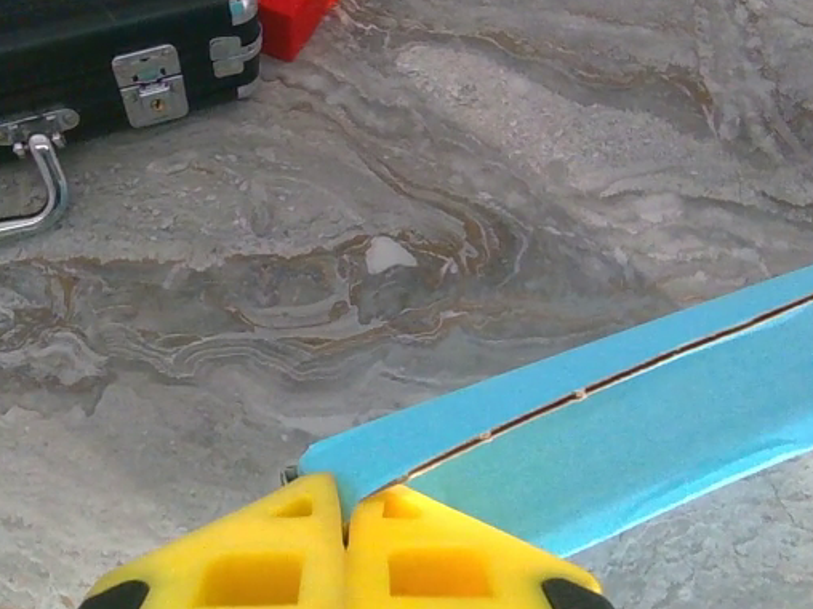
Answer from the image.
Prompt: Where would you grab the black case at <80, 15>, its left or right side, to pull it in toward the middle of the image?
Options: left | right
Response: right

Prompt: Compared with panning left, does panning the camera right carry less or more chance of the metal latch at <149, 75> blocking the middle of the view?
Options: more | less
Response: less

